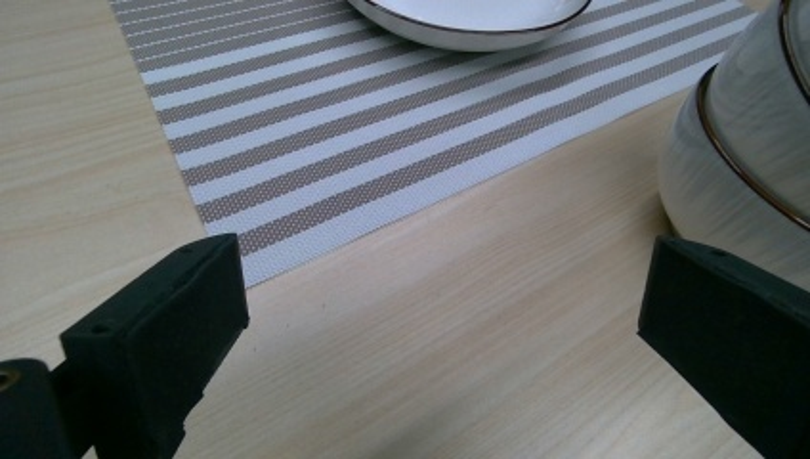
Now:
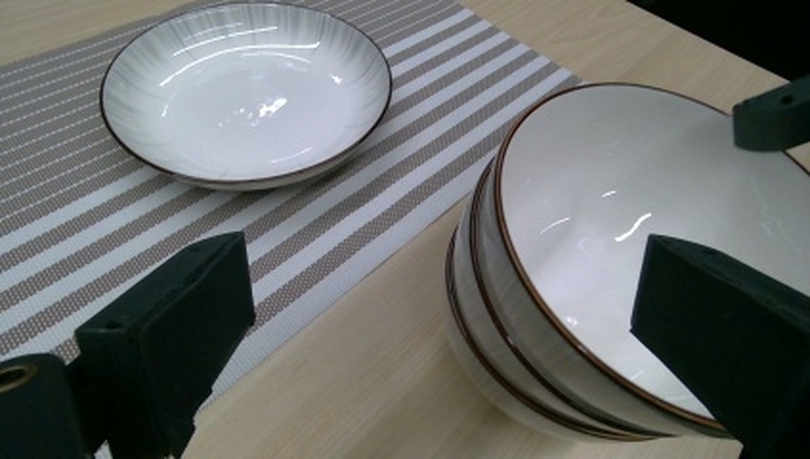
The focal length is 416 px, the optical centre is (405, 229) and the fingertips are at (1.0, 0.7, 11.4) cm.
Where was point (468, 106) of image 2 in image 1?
[654, 29]
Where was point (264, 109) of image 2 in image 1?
out of view
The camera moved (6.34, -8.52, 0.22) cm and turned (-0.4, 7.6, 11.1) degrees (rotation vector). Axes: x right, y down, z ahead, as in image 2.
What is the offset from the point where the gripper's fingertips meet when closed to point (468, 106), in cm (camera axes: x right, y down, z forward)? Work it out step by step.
Same point in image 1: (654, 29)
Lens distortion: small
Corrected for the turn = (654, 29) rotated by (0.4, -7.6, -11.1) degrees = (545, 1)
Shift in y = 1 − 106 = -105 px
Pixels from centre = 1 − 229 = -228 px
Depth = (focal length × move down − pixels from centre × move ahead) / shift = (416 × (-8.52) − (-228) × 0.22) / (-105) = (-3544.32 − (-50.16)) / (-105) = -3494.16 / (-105) = 33.3 cm
Right of the camera = (x − centre x) × depth / focal length = (468 − 405) × 33.3 / 416 = 5.0 cm
Down from the camera = (y − centre y) × depth / focal length = (106 − 229) × 33.3 / 416 = -9.8 cm
From the fingertips = (right, down, depth) − fingertips = (5.0, -9.8, 33.3) − (1.0, 0.7, 11.4) = (4.0, -10.5, 21.9) cm
Would closing now pinch that exact spot? no
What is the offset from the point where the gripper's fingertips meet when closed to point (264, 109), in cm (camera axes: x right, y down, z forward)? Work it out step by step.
Same point in image 1: out of view, so can't triangulate
Depth ≈ 29.0 cm
Right of the camera = (x − centre x) × depth / focal length = (264 − 405) × 29.0 / 416 = -9.8 cm
Down from the camera = (y − centre y) × depth / focal length = (109 − 229) × 29.0 / 416 = -8.4 cm
From the fingertips = (right, down, depth) − fingertips = (-9.8, -8.4, 29.0) − (1.0, 0.7, 11.4) = (-10.8, -9.1, 17.6) cm
Would closing now pinch that exact spot? no
